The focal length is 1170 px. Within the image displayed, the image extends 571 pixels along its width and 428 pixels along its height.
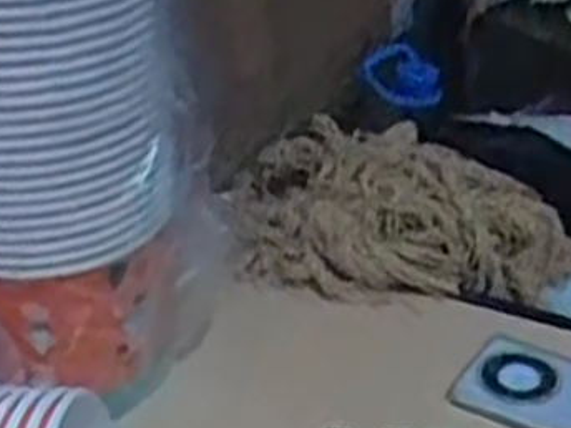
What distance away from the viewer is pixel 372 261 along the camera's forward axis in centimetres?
86.0

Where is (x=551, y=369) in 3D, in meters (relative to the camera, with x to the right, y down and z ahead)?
(0.182, 0.106, 0.781)

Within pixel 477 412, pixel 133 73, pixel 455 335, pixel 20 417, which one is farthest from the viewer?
pixel 455 335

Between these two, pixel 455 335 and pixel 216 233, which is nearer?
pixel 216 233

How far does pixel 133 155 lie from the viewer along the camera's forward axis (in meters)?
0.654

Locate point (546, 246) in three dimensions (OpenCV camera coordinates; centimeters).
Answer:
(21.1, 2.6, 92.7)

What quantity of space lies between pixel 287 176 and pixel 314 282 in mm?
155

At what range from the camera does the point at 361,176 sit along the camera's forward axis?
0.892m

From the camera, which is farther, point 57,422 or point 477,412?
point 477,412

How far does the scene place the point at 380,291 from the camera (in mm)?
860

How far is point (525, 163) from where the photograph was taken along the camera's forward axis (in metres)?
1.306

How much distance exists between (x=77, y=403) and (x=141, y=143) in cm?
15.9

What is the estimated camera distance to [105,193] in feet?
2.137

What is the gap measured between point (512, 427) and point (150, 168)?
28.4 centimetres

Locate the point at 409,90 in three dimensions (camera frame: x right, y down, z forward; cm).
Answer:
(16.6, -16.6, 156.6)

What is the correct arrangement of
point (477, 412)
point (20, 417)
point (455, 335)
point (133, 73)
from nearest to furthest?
1. point (20, 417)
2. point (133, 73)
3. point (477, 412)
4. point (455, 335)

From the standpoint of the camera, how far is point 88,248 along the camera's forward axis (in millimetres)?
656

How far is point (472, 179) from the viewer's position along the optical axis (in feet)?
3.000

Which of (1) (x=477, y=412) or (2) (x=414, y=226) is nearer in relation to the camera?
(1) (x=477, y=412)

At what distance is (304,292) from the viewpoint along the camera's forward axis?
86.3cm

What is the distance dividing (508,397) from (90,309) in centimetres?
27.2

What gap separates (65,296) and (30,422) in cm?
15.4

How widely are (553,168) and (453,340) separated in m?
0.492
